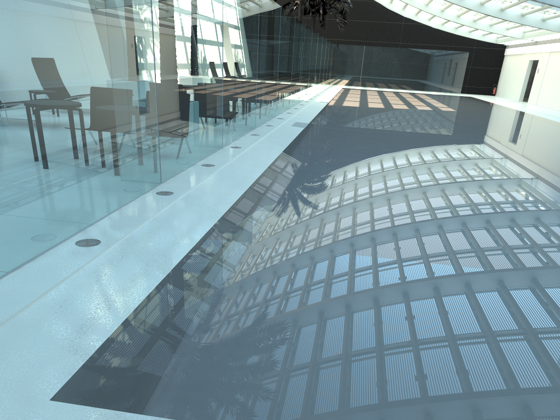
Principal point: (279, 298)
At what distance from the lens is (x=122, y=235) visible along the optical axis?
4.09 m

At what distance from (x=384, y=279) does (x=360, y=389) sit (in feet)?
4.83

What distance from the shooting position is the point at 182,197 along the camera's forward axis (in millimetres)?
5372

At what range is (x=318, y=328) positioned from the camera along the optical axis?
2.95 meters

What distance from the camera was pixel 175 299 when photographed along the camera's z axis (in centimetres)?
318

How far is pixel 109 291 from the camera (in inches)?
127

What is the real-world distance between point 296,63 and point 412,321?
15.4 metres

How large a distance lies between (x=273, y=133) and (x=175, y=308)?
8311 millimetres

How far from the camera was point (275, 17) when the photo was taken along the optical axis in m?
11.6

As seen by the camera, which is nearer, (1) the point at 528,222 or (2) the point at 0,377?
(2) the point at 0,377

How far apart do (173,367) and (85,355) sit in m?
0.49

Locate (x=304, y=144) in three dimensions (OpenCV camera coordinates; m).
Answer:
(0.49, -3.06, 9.46)

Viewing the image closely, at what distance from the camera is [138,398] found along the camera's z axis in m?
2.26

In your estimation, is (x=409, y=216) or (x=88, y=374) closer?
(x=88, y=374)

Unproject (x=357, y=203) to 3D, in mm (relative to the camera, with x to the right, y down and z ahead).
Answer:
(925, -1128, 5659)

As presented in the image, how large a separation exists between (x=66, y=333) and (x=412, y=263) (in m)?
2.71

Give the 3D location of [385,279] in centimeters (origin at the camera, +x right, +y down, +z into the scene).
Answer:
(81, -15, 369)

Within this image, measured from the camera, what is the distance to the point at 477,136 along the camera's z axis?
12201 millimetres

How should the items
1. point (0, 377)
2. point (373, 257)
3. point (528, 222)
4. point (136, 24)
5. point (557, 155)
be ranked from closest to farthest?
point (0, 377) → point (373, 257) → point (136, 24) → point (528, 222) → point (557, 155)

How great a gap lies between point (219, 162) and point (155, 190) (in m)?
1.88

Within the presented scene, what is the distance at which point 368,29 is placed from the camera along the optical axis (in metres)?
33.8

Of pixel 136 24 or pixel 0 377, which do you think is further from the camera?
pixel 136 24

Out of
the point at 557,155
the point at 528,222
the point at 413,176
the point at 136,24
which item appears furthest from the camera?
the point at 557,155
